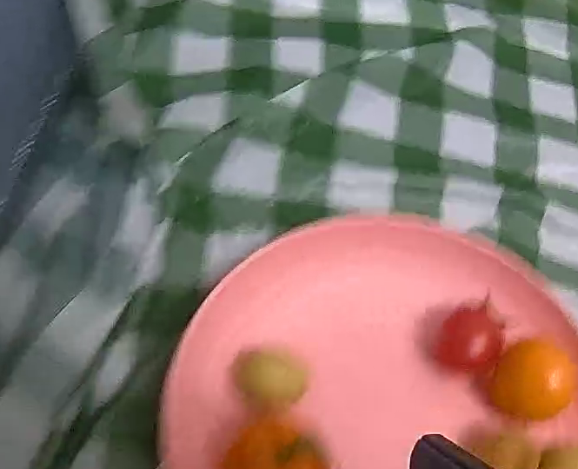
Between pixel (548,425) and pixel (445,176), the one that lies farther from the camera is pixel (445,176).
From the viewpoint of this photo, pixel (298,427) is 233 mm away.
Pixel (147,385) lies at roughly 256 mm from the camera.
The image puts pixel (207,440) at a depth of 237 mm.
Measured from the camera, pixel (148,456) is 237 mm away.
